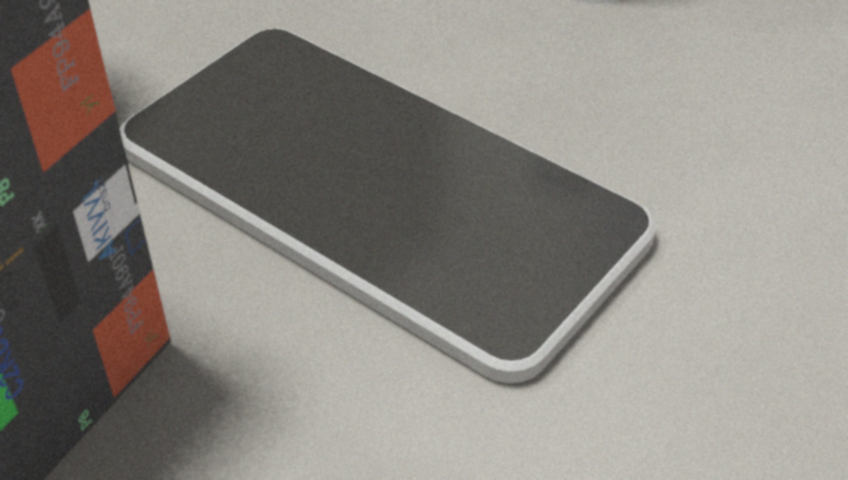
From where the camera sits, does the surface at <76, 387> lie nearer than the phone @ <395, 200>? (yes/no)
Yes.

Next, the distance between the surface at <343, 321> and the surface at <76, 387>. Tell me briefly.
They're about 7.3 cm apart.

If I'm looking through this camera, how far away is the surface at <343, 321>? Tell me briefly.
About 32.0 cm from the camera.

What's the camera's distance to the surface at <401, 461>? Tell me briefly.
Depth: 28.9 cm.

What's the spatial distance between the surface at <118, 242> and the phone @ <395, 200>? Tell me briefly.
Close to 9.1 cm.

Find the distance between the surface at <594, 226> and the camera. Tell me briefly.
Its depth is about 33.3 cm.

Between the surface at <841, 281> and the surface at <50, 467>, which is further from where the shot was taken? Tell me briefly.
The surface at <841, 281> is further.

